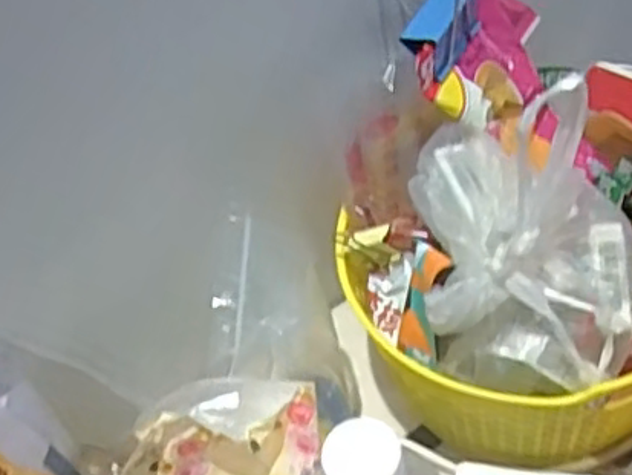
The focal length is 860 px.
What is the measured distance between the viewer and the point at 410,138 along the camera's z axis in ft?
1.854

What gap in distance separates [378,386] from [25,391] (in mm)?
273

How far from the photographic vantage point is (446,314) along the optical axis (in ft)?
1.424

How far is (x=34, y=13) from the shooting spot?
60.2cm

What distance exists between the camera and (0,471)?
1.276 feet

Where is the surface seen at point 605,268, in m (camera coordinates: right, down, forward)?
(0.154, 0.016, 0.442)

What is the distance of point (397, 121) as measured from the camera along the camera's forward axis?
557mm

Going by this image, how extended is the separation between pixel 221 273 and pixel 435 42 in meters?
0.197

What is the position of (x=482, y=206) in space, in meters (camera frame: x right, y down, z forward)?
(0.087, -0.016, 0.443)

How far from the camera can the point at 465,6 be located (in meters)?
0.483

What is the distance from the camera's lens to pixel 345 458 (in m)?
0.332

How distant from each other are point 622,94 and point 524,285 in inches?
7.02

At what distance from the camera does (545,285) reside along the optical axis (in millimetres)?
431

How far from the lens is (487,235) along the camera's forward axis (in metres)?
0.433

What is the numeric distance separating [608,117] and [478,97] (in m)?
0.093

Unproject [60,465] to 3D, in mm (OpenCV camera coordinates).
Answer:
(-125, 113, 433)
